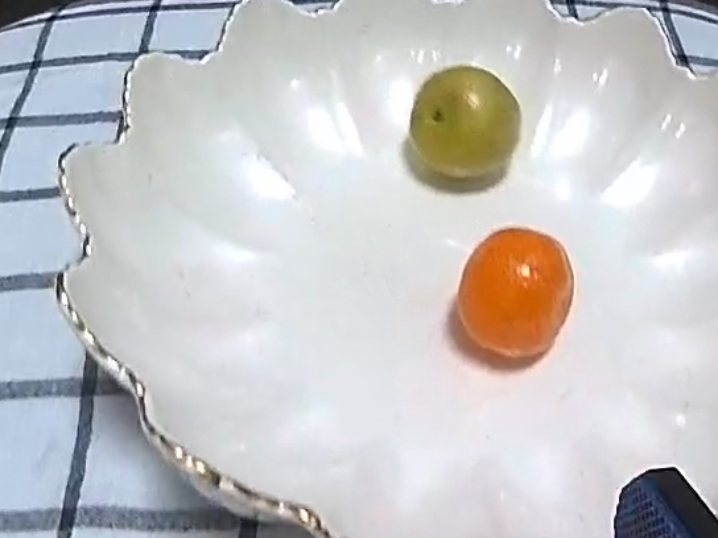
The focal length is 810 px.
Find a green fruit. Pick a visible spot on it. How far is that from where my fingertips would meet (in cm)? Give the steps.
Where the fingertips would meet: pixel (283, 454), depth ~ 13.1 cm
Green fruit: pixel (462, 131), depth ~ 32.3 cm
Forward = object depth - fingertip depth = 32.3 - 13.1 = 19.2 cm
Right of the fingertips ~ 7.3 cm
Down from the fingertips ~ -8.1 cm
Distance = sqrt(forward**2 + right**2 + down**2) = sqrt(19.2**2 + 7.3**2 + (-8.1)**2) = 22.1 cm
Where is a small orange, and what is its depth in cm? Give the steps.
Pixel: (512, 285)
Opposite edges: (494, 355), (535, 231)
Span in pixels = sqrt((535 - 494)**2 + (355 - 231)**2) = 131 px
Actual span ~ 4.5 cm
Depth = focal length * actual span / span in pixels = 810 * 4.5 / 131 = 27.8 cm
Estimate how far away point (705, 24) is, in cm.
44.4
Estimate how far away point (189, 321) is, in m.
0.288
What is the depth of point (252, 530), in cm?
25.0
